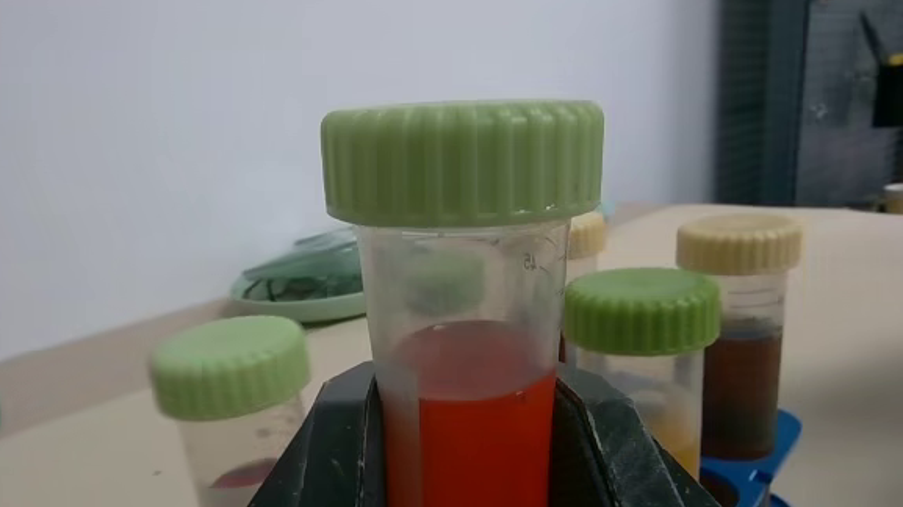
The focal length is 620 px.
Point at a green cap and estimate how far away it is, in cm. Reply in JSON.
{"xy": [453, 165], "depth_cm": 6.3}
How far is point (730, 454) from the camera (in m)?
0.200
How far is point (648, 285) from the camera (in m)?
0.140
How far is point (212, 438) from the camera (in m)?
0.132
